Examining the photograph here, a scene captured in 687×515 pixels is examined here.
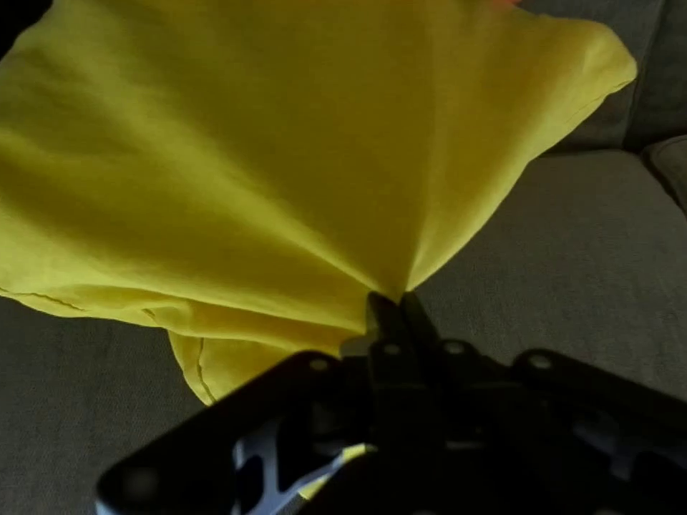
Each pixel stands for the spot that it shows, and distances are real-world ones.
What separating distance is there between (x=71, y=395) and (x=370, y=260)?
0.45m

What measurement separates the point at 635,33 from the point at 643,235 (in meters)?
0.27

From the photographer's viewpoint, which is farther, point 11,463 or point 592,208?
point 592,208

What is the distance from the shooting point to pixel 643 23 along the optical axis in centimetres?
69.8

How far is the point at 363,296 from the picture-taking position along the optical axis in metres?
0.17

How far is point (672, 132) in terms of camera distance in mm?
800

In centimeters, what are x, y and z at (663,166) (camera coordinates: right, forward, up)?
(41.7, 72.6, 12.0)

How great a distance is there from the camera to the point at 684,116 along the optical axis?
787 millimetres

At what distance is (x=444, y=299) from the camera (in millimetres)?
564

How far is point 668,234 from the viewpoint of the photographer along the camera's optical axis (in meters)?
0.65

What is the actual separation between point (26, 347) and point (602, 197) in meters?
0.68

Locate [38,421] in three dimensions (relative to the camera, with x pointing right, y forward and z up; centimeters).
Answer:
(-29.1, 47.9, -15.7)

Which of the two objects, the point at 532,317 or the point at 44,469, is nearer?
the point at 44,469

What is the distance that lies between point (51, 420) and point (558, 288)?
53.2cm

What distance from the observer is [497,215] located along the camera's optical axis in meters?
0.64

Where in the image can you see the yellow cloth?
[240,157]

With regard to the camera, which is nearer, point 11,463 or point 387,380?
point 387,380

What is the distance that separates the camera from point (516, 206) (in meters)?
0.65
